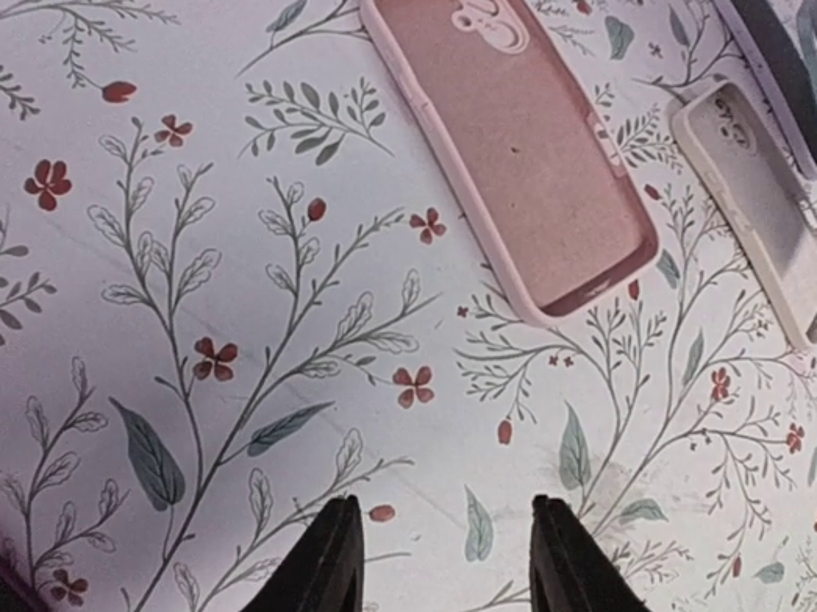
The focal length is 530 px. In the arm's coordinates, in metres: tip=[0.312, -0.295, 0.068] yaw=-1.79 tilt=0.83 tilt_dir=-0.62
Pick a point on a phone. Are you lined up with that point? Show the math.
Phone: at (535, 169)
Going straight down, the gripper lands at: (364, 481)
Gap right in the image: about 0.063 m
Gap up in the image: about 0.112 m
Image right, in the arm's axes = (cos(yaw), sin(yaw)) = (cos(-1.79), sin(-1.79)) = (-0.217, -0.976)
Image up, in the arm's axes = (-sin(yaw), cos(yaw)) = (0.976, -0.217)
Move = gap right * image right + gap up * image up = 0.063 * (-0.217, -0.976) + 0.112 * (0.976, -0.217) = (0.096, -0.086) m
New position = tip + move = (0.312, -0.295) + (0.096, -0.086) = (0.408, -0.381) m
Length of the move = sqrt(0.096^2 + (-0.086)^2) = 0.129 m
Lined up (within 0.02 m)? 0.129 >= 0.02, so no
